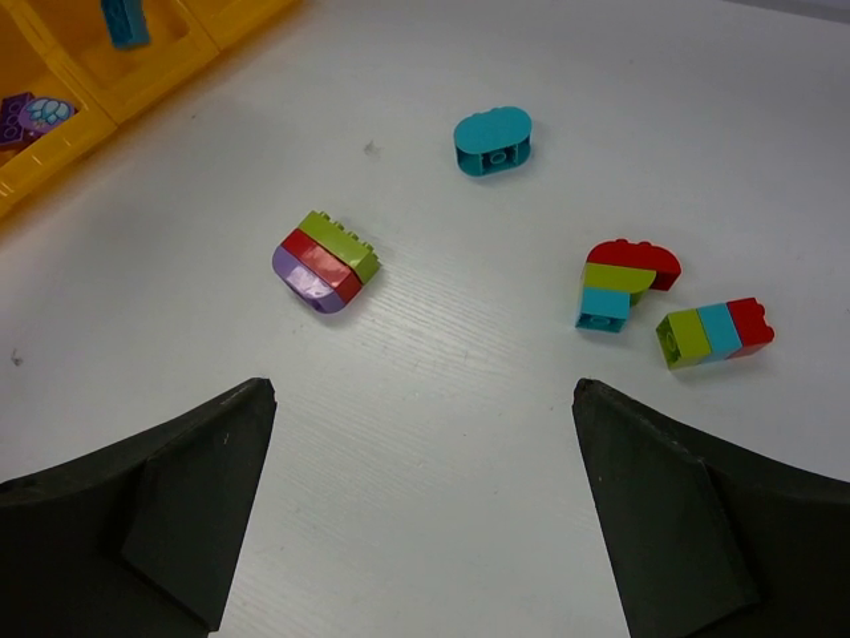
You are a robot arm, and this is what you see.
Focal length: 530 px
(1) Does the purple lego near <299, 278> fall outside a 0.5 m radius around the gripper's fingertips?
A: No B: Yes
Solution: A
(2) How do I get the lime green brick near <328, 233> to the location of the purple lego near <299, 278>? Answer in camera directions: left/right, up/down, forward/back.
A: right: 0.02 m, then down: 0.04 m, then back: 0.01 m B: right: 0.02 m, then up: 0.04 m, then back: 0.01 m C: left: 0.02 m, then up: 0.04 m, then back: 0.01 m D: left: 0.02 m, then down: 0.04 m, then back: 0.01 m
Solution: D
